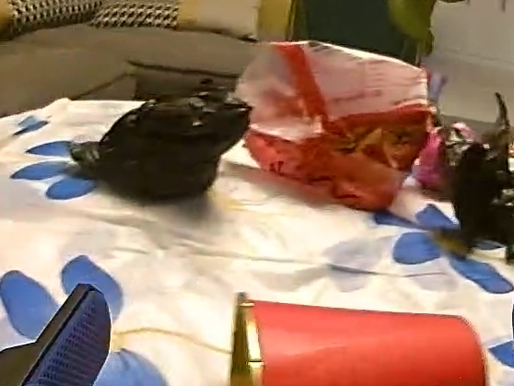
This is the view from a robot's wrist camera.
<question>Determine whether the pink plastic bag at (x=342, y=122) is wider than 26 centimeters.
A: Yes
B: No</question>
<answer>B</answer>
